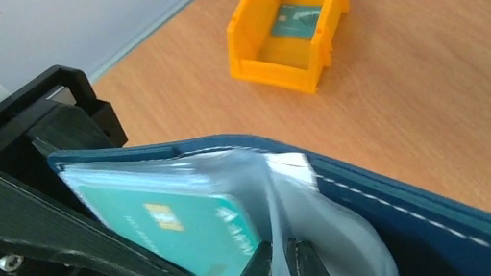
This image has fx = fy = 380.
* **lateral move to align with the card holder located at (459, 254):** 1.3 inches right
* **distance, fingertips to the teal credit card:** 1.4 inches
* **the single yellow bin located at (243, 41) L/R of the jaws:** Left
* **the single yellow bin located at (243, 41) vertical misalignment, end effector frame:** 1.7 inches down
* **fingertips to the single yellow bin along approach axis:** 16.6 inches
